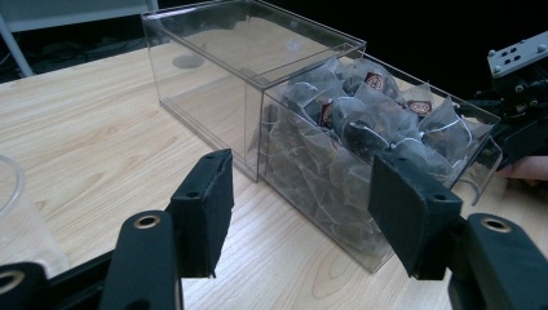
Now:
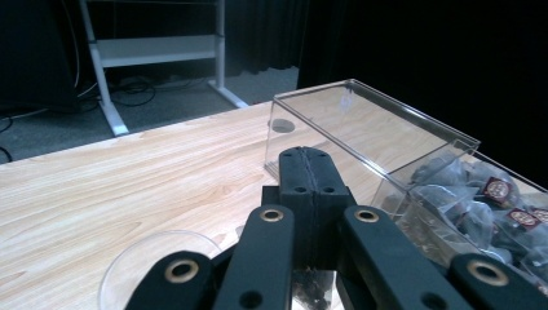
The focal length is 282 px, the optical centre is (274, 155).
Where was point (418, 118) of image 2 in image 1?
[307, 27]
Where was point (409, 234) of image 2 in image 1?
[281, 140]
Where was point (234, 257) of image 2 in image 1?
on the gripper
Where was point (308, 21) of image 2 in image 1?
out of view
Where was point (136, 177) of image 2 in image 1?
out of view
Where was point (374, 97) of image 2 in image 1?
[269, 13]
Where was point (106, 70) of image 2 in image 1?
[18, 36]
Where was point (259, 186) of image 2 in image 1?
[150, 123]
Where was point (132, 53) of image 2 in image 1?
[45, 13]
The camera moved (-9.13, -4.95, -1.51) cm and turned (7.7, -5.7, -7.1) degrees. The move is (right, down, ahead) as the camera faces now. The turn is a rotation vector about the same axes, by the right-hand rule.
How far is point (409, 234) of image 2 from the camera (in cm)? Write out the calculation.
In image 1: (281, 140)
Lens distortion: small
Without the rotation = (281, 140) rotated by (-7.7, 5.7, 7.1) degrees = (309, 181)
Disparity in x = 309 - 409 = -100 px
Pixels from centre = 309 - 274 = 35 px
Depth = (focal length * move right - pixels from centre * move ahead) / disparity = (282 * (-9.13) - 35 * (-1.51)) / (-100) = (-2574.66 - (-52.85)) / (-100) = -2521.81 / (-100) = 25.2 cm
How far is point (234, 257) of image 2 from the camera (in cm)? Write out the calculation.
In image 1: it moves with the camera, so can't triangulate
Depth ≈ 5.7 cm
